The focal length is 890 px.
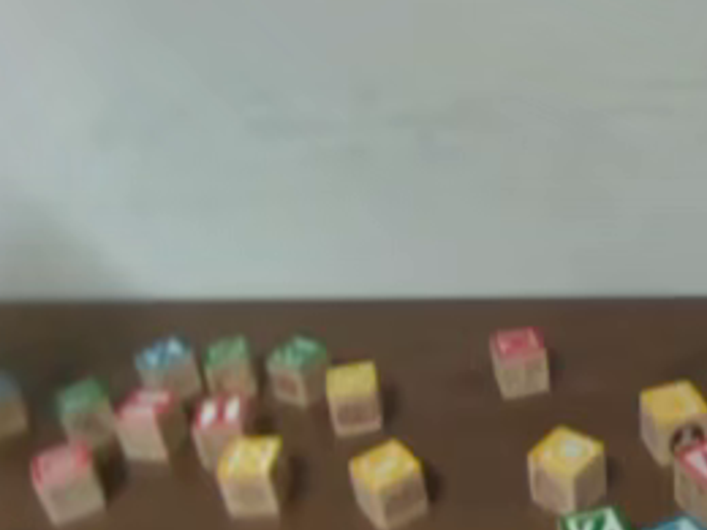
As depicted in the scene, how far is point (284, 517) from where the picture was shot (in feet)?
1.63

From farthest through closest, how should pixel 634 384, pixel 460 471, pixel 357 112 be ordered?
pixel 357 112
pixel 634 384
pixel 460 471

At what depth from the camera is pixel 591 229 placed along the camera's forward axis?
2.015 ft

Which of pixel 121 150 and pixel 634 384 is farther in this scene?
pixel 121 150

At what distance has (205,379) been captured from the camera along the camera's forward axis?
0.64 metres

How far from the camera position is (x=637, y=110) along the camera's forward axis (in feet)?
1.85

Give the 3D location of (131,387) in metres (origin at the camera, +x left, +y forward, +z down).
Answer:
(0.152, 0.650, 0.087)

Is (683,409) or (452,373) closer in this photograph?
(683,409)

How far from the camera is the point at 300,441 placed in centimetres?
55.5

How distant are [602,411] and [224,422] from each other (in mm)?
226

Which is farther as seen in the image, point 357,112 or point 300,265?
point 300,265

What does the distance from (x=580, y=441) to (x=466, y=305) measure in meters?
0.22

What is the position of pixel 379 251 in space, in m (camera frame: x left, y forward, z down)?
(-0.022, 0.677, -0.010)

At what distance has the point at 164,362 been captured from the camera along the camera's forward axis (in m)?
0.61

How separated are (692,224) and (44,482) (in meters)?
0.44

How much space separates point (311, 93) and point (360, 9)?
0.235 ft

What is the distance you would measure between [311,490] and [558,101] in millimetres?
295

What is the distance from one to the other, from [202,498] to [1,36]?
0.38 m

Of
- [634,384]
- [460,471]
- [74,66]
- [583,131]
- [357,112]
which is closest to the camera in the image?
[460,471]

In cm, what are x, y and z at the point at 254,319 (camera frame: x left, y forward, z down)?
(7.3, 70.2, 4.2)

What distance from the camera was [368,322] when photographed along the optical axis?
667mm

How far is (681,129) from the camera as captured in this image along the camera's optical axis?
56.0 centimetres

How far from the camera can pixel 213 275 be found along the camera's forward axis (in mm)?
735
